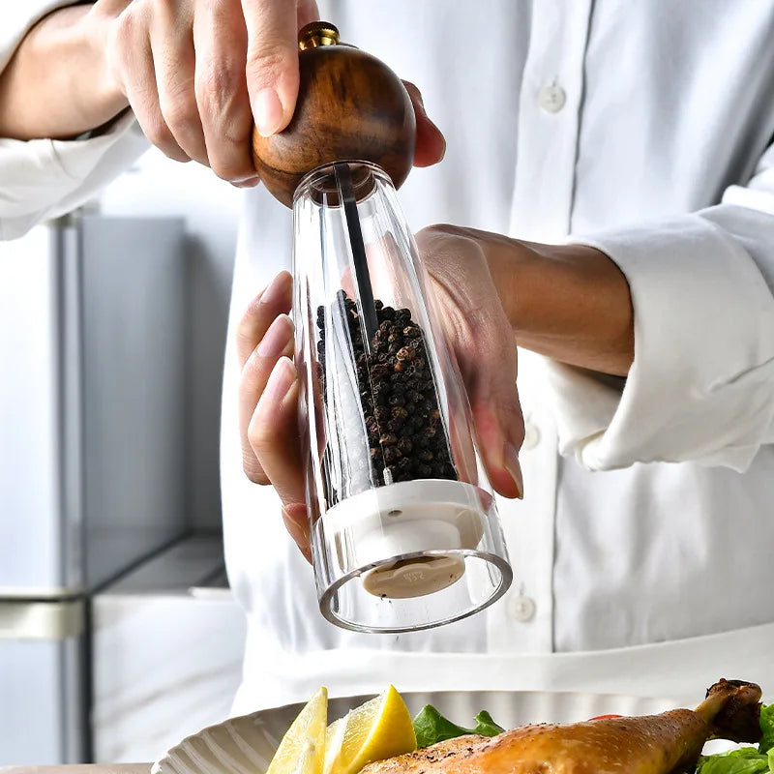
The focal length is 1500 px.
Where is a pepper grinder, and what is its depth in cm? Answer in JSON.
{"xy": [373, 361], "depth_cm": 47.9}
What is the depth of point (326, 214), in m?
0.516
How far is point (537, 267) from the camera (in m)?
0.626
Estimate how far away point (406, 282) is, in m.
0.510
